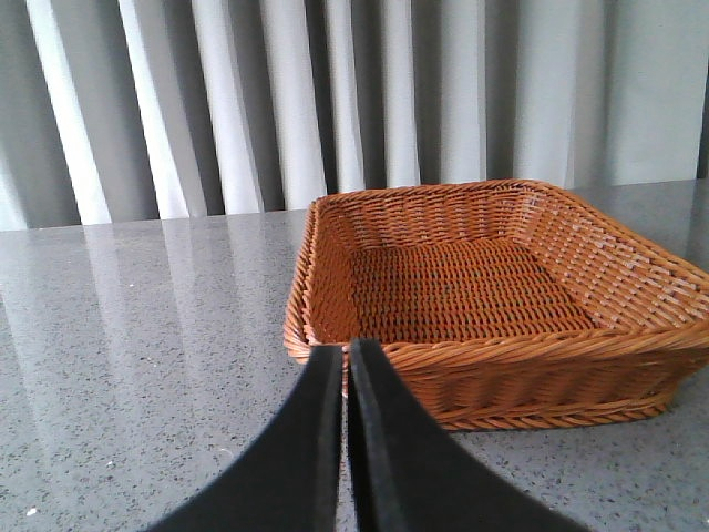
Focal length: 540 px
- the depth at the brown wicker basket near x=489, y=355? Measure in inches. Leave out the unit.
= 9.9
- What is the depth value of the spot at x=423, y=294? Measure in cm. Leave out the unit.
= 44.6
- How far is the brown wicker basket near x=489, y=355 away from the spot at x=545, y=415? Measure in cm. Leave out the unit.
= 6.9
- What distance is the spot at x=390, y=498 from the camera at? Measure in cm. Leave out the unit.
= 6.4
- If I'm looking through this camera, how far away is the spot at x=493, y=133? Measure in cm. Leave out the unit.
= 78.5
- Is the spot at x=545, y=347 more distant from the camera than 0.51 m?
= no
